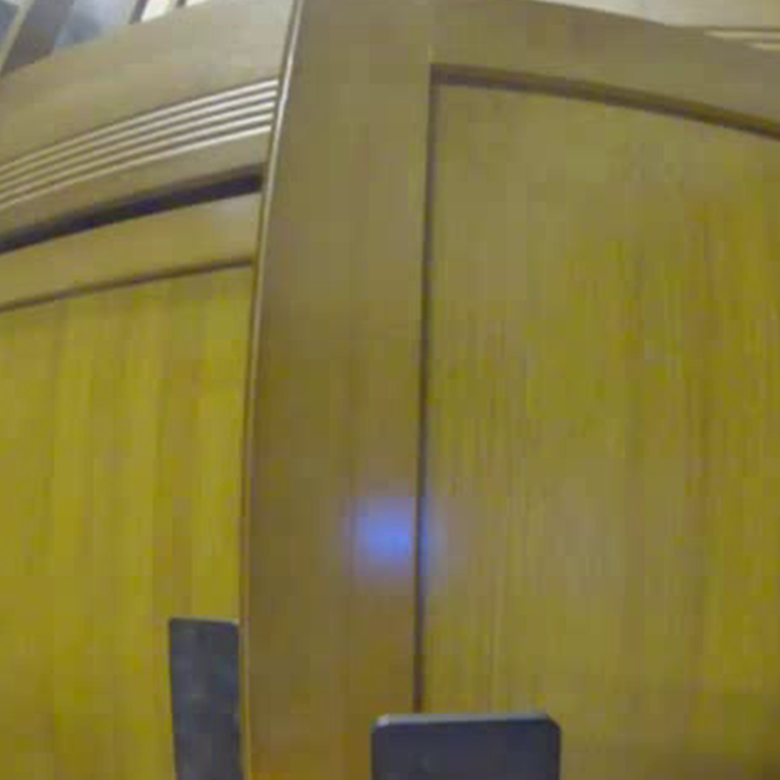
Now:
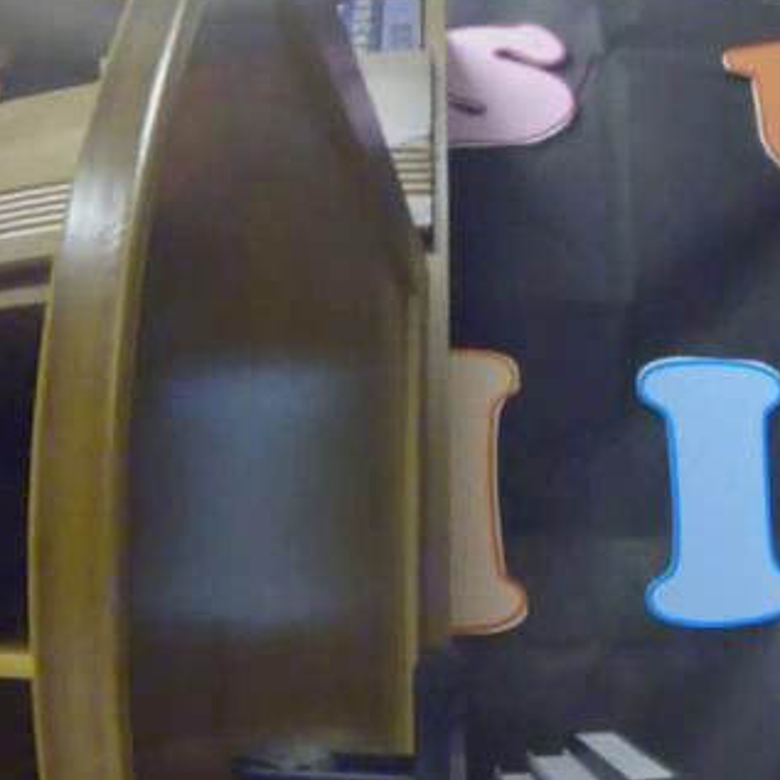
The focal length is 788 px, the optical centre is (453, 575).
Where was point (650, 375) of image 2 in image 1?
out of view
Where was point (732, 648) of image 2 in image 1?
out of view
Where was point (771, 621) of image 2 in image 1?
out of view
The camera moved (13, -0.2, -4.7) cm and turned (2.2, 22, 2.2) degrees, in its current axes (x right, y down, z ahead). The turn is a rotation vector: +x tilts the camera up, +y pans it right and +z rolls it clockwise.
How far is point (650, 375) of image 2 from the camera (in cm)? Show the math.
Match in image 1: out of view, so can't triangulate
Estimated depth: about 74.1 cm
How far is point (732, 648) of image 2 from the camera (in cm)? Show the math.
Match in image 1: out of view, so can't triangulate
Estimated depth: about 74.2 cm
